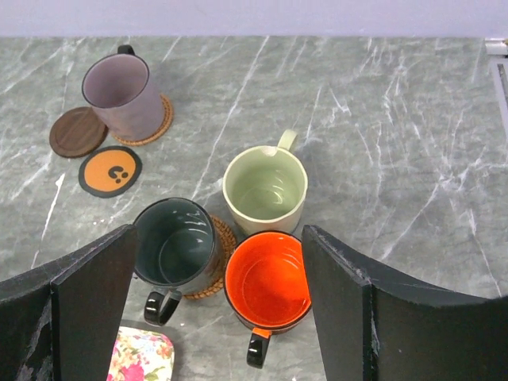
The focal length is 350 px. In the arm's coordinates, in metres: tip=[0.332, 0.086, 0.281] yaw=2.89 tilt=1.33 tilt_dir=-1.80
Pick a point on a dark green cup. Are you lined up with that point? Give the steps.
Dark green cup: at (178, 262)
Where the gripper would land, going straight down: (257, 309)
Gap right in the picture ≈ -0.090 m
Gap up in the picture ≈ 0.053 m
Picture right, in the arm's axes = (cos(yaw), sin(yaw)) = (cos(2.89), sin(2.89)) = (-0.969, 0.249)
Picture up, in the arm's axes = (-sin(yaw), cos(yaw)) = (-0.249, -0.969)
Move = gap right × picture right + gap up × picture up = -0.090 × (-0.969, 0.249) + 0.053 × (-0.249, -0.969) = (0.074, -0.074) m
Goal = tip + move = (0.332, 0.086) + (0.074, -0.074) = (0.406, 0.012) m
Distance to move = √(0.074² + (-0.074)²) = 0.105 m
Lined up (within 0.02 m)? 0.105 ≥ 0.02, so no
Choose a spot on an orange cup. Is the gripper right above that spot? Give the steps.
Orange cup: at (267, 293)
Where the gripper would land, going straight down: (257, 309)
Gap right in the picture ≈ 0.011 m
Gap up in the picture ≈ 0.017 m
Picture right, in the arm's axes = (cos(yaw), sin(yaw)) = (cos(2.89), sin(2.89)) = (-0.969, 0.249)
Picture up, in the arm's axes = (-sin(yaw), cos(yaw)) = (-0.249, -0.969)
Move = gap right × picture right + gap up × picture up = 0.011 × (-0.969, 0.249) + 0.017 × (-0.249, -0.969) = (-0.015, -0.014) m
Goal = tip + move = (0.332, 0.086) + (-0.015, -0.014) = (0.317, 0.072) m
Distance to move = √((-0.015)² + (-0.014)²) = 0.021 m
Lined up (within 0.02 m)? 0.021 ≥ 0.02, so no
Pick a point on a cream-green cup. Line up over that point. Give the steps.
Cream-green cup: at (264, 184)
Where the gripper would land, going straight down: (257, 309)
Gap right in the picture ≈ 0.015 m
Gap up in the picture ≈ 0.144 m
Picture right, in the arm's axes = (cos(yaw), sin(yaw)) = (cos(2.89), sin(2.89)) = (-0.969, 0.249)
Picture up, in the arm's axes = (-sin(yaw), cos(yaw)) = (-0.249, -0.969)
Move = gap right × picture right + gap up × picture up = 0.015 × (-0.969, 0.249) + 0.144 × (-0.249, -0.969) = (-0.050, -0.136) m
Goal = tip + move = (0.332, 0.086) + (-0.050, -0.136) = (0.282, -0.050) m
Distance to move = √((-0.050)² + (-0.136)²) = 0.145 m
Already lined up (within 0.02 m)? 0.145 ≥ 0.02, so no
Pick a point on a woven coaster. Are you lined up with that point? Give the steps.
Woven coaster: at (168, 109)
Where the gripper would land, going straight down: (257, 309)
Gap right in the picture ≈ -0.124 m
Gap up in the picture ≈ 0.289 m
Picture right, in the arm's axes = (cos(yaw), sin(yaw)) = (cos(2.89), sin(2.89)) = (-0.969, 0.249)
Picture up, in the arm's axes = (-sin(yaw), cos(yaw)) = (-0.249, -0.969)
Move = gap right × picture right + gap up × picture up = -0.124 × (-0.969, 0.249) + 0.289 × (-0.249, -0.969) = (0.048, -0.311) m
Goal = tip + move = (0.332, 0.086) + (0.048, -0.311) = (0.380, -0.225) m
Distance to move = √(0.048² + (-0.311)²) = 0.315 m
Lined up (within 0.02 m)? 0.315 ≥ 0.02, so no
